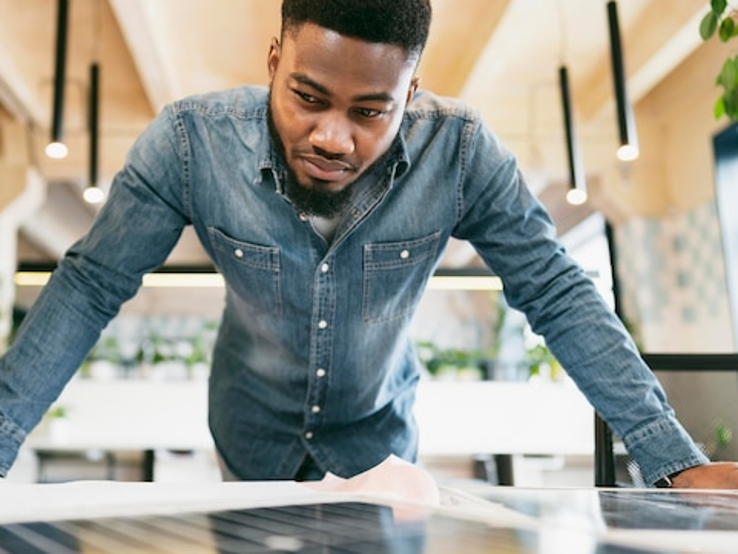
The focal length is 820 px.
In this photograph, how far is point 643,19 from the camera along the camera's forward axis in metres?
5.02

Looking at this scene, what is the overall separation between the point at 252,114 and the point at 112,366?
389 cm

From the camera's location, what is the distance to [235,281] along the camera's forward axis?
1177 mm

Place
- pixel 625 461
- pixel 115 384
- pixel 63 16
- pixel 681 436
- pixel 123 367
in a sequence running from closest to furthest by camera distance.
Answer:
pixel 681 436 < pixel 625 461 < pixel 63 16 < pixel 115 384 < pixel 123 367

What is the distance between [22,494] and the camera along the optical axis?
620 mm

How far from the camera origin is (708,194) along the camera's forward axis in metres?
5.45

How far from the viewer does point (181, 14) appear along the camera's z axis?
4799 mm

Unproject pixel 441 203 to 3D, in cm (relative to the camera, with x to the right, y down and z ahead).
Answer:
(10, -11, 118)

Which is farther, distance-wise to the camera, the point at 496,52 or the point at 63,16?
the point at 496,52

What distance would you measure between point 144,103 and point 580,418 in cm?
381

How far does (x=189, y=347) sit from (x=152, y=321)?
8.02 metres

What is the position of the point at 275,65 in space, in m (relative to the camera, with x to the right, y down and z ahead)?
(-0.13, -0.29, 1.14)

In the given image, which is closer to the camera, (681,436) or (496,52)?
(681,436)

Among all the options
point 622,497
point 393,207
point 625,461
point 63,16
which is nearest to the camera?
point 622,497

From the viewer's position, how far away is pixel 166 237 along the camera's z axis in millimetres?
1153

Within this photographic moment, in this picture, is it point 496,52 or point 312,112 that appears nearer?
point 312,112

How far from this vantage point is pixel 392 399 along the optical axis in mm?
1286

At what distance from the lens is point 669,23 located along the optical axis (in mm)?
4707

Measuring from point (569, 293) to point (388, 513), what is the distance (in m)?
0.70

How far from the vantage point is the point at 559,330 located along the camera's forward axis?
3.66ft

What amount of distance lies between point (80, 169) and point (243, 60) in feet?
5.55

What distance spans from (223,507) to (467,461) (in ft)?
16.8

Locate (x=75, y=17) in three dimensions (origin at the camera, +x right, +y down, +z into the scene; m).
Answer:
(-1.73, -1.53, 4.81)
